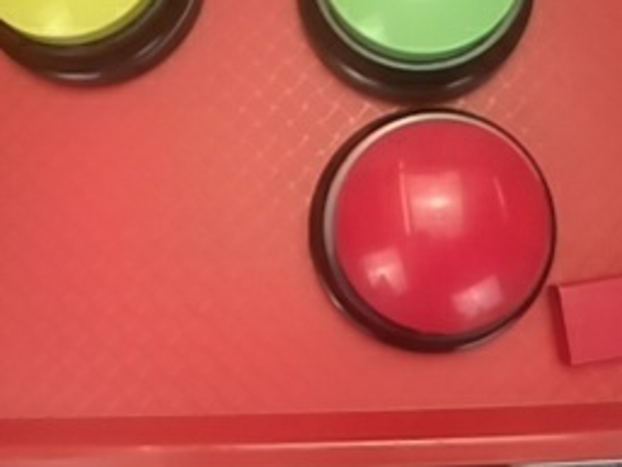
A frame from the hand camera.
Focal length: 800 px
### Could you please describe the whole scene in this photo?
Three round, domed buttons with dark bases sit on a red, faintly textured surface. The red one is in full view, while the yellow and green ones are cut off by the top edge. A red rectangular piece shows at the right, and a red rim or edge runs along the bottom.

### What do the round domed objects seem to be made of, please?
Shiny plastic, it seems.

### How distant is the spot at pixel [320, 6] from the red button seen at [436, 223]? Roughly is fine.
~9 cm.

### More than 55 cm between the camera and the spot at pixel [599, 245]? Reply YES or NO.
NO.

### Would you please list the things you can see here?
I can see a red button, a green button, a yellow button and a red rectangular piece on a red surface.

